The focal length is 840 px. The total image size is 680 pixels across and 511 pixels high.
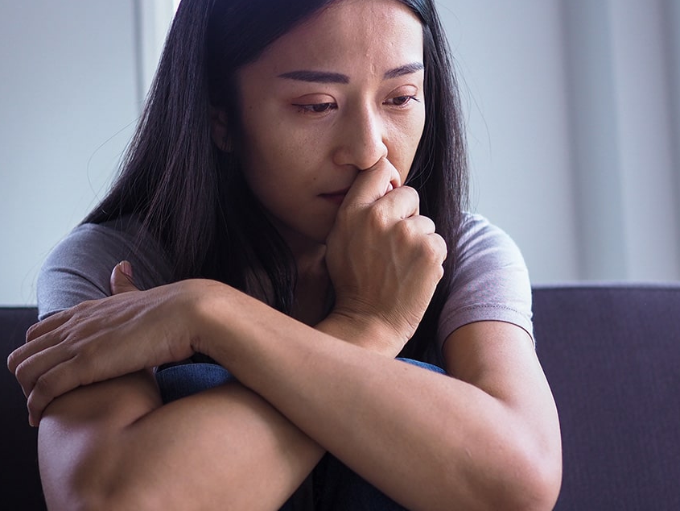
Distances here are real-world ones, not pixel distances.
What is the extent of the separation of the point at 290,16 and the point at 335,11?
5 centimetres

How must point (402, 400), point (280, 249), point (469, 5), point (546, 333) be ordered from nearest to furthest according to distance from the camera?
point (402, 400) < point (280, 249) < point (546, 333) < point (469, 5)

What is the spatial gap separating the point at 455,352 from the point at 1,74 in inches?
61.1

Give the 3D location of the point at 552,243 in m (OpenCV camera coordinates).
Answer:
(0.63, -0.03, 2.44)

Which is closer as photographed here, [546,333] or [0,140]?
[546,333]

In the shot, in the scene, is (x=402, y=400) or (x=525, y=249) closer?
(x=402, y=400)

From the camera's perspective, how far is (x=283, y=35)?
0.96 m

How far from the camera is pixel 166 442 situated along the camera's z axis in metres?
0.71

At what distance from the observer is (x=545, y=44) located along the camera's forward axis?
2.46 m

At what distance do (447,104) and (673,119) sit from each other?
56.4 inches

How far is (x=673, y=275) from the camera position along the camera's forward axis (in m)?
2.29

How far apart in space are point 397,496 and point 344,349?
5.4 inches

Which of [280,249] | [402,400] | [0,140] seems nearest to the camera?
[402,400]

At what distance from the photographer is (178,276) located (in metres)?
1.01

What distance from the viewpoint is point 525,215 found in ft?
7.95

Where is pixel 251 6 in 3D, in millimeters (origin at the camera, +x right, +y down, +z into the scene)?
(-103, -290, 977)

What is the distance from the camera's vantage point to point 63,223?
2067 mm

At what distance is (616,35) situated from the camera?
2.28 m

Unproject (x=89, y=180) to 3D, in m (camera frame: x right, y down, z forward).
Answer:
(-0.61, -0.18, 2.07)

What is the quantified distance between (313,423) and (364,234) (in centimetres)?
27

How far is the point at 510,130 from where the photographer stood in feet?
7.96

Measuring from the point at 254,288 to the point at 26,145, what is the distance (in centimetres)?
121

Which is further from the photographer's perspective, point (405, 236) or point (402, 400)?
point (405, 236)
